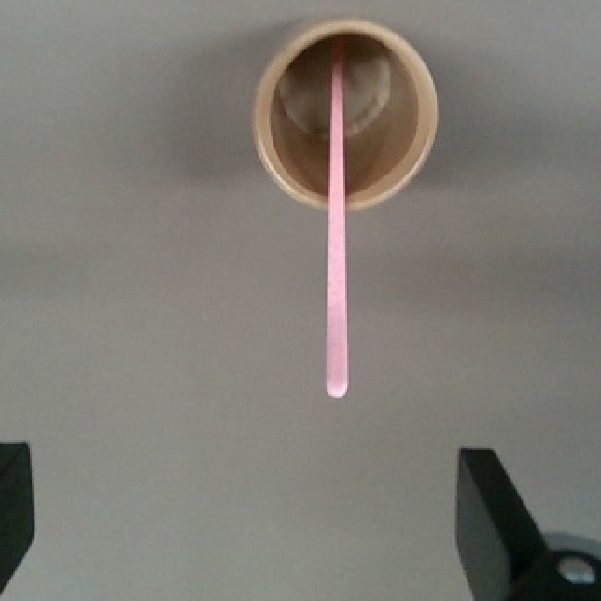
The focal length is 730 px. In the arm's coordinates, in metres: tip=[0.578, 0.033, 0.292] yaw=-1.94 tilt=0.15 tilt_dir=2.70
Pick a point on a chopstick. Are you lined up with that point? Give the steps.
Chopstick: pixel (336, 254)
Going straight down, the gripper lands at: (282, 175)
Gap right in the picture ≈ 0.027 m
Gap up in the picture ≈ 0.001 m
Picture right, in the arm's axes = (cos(yaw), sin(yaw)) = (cos(-1.94), sin(-1.94)) = (-0.361, -0.933)
Picture up, in the arm's axes = (-sin(yaw), cos(yaw)) = (0.933, -0.361)
Move = gap right · picture right + gap up · picture up = 0.027 · (-0.361, -0.933) + 0.001 · (0.933, -0.361) = (-0.009, -0.026) m
New position = tip + move = (0.578, 0.033) + (-0.009, -0.026) = (0.569, 0.007) m
Distance to move = √((-0.009)² + (-0.026)²) = 0.028 m
Lined up (within 0.02 m)? 0.028 ≥ 0.02, so no
